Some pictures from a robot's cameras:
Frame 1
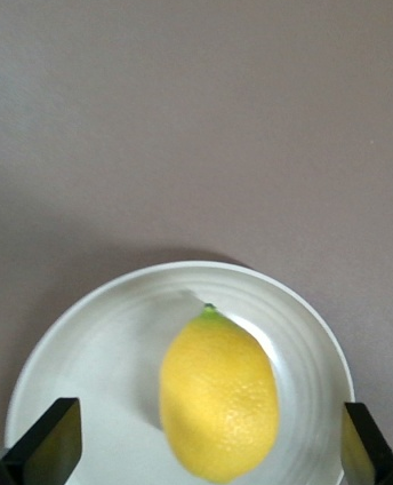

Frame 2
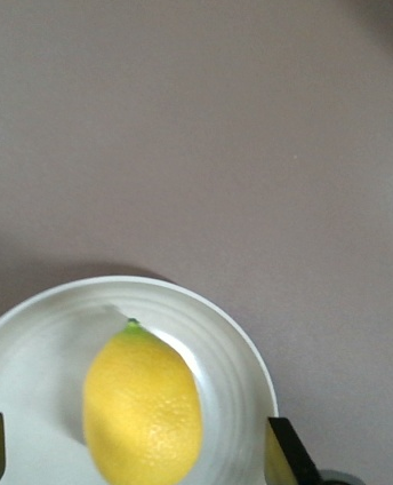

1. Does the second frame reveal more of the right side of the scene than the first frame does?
yes
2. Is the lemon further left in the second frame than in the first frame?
yes
